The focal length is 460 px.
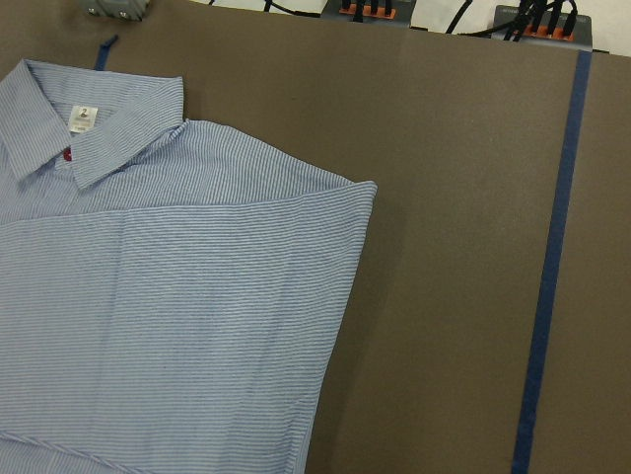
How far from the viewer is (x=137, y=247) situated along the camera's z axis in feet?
1.168

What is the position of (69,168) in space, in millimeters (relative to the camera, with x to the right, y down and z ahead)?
(-209, -57, 384)

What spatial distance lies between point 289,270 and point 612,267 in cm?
22.3

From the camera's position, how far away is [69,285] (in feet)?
1.165

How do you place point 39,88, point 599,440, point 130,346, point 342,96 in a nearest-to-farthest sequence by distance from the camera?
1. point 599,440
2. point 130,346
3. point 342,96
4. point 39,88

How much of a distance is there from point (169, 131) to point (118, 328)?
162 mm

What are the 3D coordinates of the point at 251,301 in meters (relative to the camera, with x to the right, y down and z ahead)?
(-0.047, 0.048, 0.331)

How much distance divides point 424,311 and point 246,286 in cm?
12.8

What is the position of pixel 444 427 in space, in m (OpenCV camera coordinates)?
(0.083, 0.125, 0.298)

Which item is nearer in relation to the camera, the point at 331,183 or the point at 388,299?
the point at 388,299

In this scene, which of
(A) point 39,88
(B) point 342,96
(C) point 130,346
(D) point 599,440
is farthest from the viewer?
(A) point 39,88

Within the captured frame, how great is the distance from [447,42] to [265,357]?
0.940ft

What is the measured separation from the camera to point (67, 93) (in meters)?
0.407

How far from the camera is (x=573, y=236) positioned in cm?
31.9

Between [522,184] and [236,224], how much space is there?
0.215 m

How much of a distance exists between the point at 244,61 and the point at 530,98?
0.236 meters

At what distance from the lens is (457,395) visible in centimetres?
30.2

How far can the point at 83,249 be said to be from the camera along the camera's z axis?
0.362m

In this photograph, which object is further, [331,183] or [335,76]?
[335,76]

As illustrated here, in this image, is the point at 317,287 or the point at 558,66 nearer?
the point at 317,287

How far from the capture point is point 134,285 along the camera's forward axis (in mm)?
348

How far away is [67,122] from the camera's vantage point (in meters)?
0.398

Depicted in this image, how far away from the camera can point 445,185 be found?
341 millimetres
